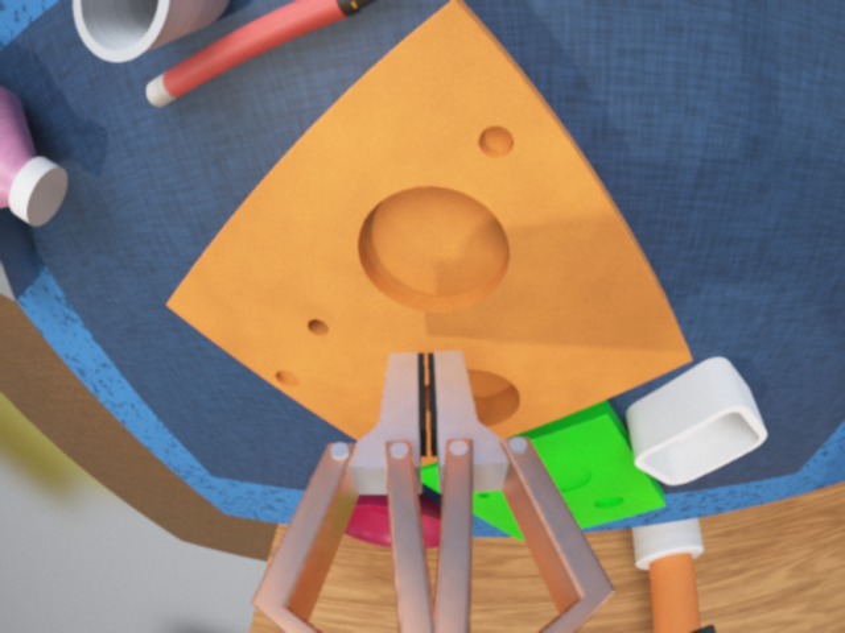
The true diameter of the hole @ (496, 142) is 0.9 centimeters.
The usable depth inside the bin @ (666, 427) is 3.0 centimeters.
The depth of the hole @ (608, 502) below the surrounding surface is 0.6 centimeters.
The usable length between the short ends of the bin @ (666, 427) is 6.6 centimeters.
